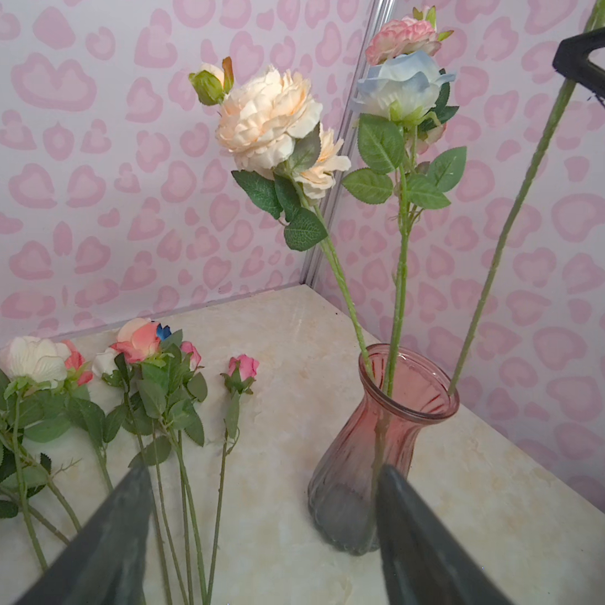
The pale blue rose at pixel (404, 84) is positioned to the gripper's right.
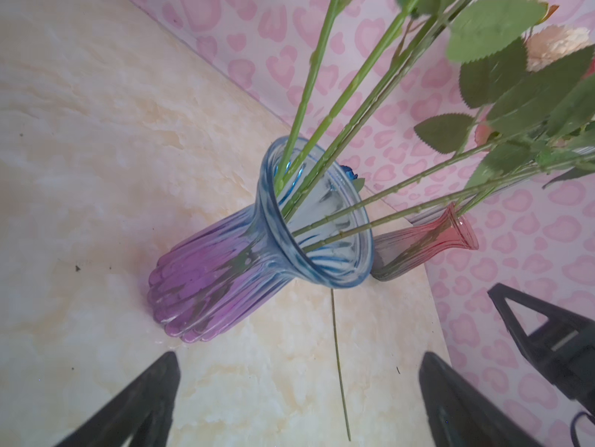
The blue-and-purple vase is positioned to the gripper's left.
